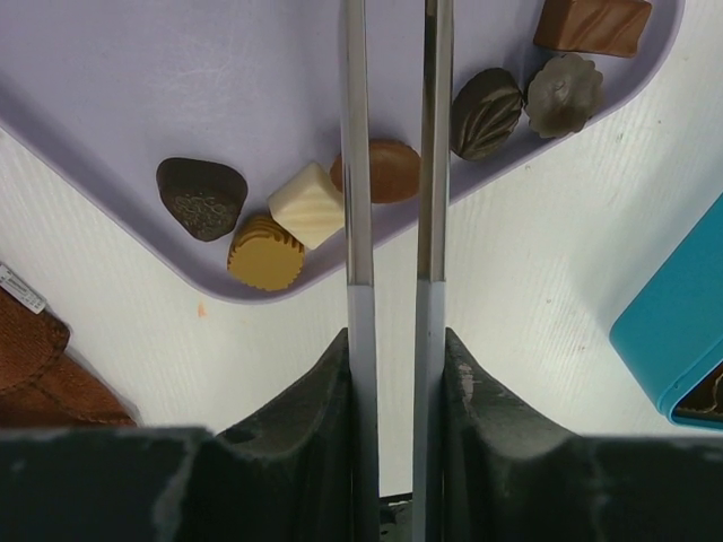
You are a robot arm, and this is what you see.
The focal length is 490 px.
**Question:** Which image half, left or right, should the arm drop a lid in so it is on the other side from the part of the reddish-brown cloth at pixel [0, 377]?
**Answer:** right

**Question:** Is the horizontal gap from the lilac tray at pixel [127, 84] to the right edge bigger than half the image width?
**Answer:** yes

